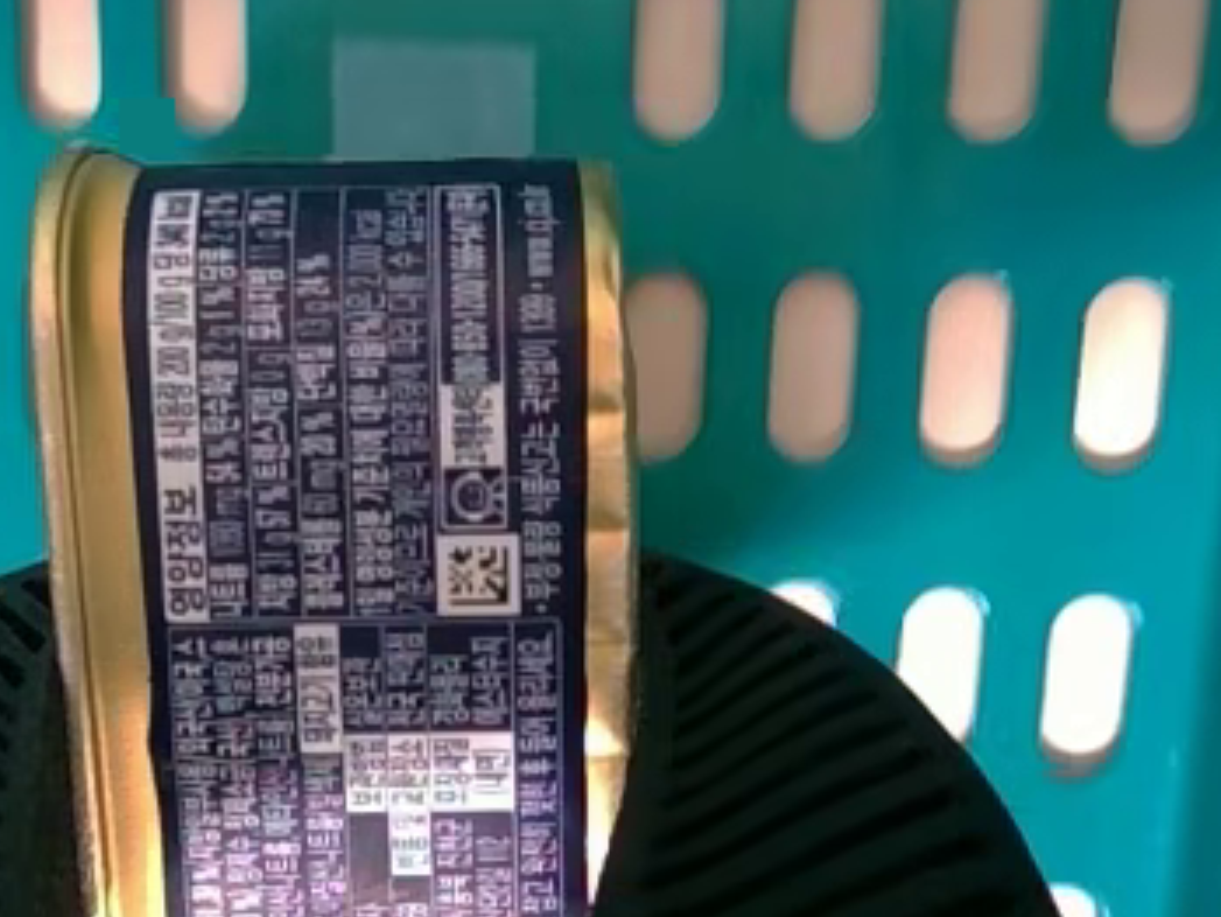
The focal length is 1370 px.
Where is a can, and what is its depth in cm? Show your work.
Position in the image: (334, 428)
Edge pixels: (61, 652), (630, 606)
Size in the image = sqrt((630 - 61)^2 + (652 - 606)^2) = 571 px
Physical size ≈ 4.8 cm
Distance from the camera = focal length * physical size / size in the image = 1370 * 4.8 / 571 = 11.5 cm
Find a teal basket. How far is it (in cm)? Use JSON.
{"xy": [1079, 180], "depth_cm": 16.5}
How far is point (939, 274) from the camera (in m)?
0.168
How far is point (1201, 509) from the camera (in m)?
0.172
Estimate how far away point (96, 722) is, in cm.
11.6
